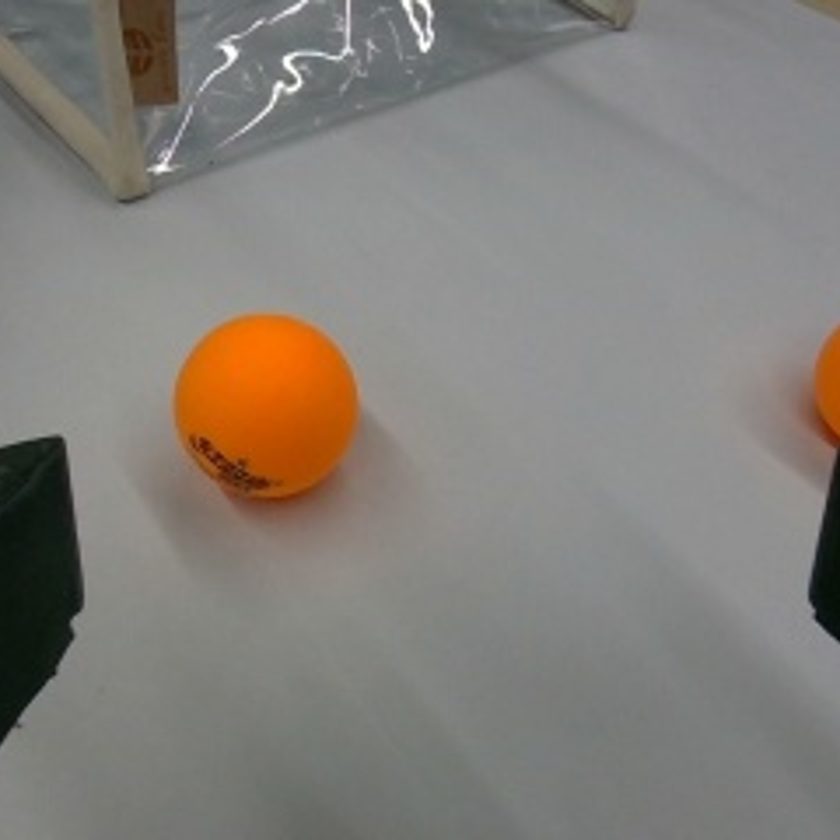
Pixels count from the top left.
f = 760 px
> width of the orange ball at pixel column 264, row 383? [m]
0.038 m
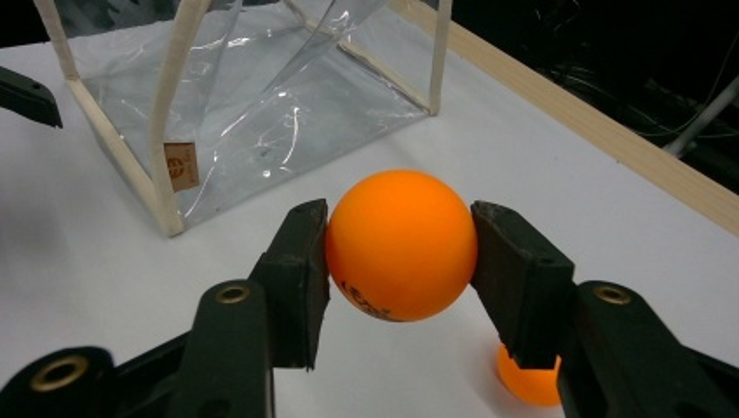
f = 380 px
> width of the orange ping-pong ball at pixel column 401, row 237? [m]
0.032 m
